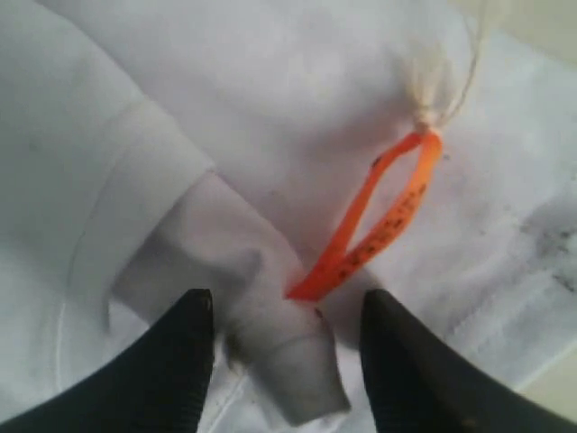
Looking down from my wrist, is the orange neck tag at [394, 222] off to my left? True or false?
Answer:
False.
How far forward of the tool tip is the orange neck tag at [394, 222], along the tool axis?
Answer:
0.8 centimetres.
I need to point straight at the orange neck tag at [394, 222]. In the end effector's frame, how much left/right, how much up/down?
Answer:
2.9 centimetres to the right, 2.4 centimetres up.
